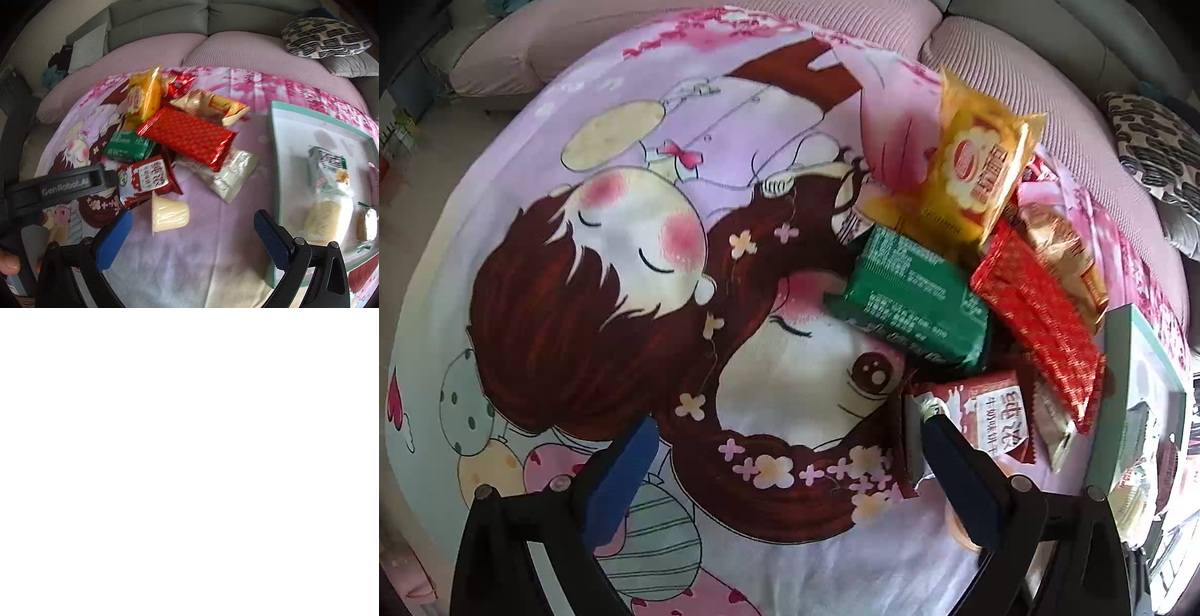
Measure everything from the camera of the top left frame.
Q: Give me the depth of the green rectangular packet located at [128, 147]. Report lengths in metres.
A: Close to 0.181 m.
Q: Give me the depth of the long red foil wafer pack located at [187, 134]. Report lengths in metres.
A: Close to 0.166 m.
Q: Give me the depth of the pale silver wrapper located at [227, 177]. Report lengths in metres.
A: Close to 0.155 m.
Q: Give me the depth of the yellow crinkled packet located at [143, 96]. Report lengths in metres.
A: Close to 0.180 m.
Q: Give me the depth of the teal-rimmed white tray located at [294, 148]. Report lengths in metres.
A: Close to 0.167 m.
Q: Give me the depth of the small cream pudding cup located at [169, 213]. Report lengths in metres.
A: Close to 0.132 m.
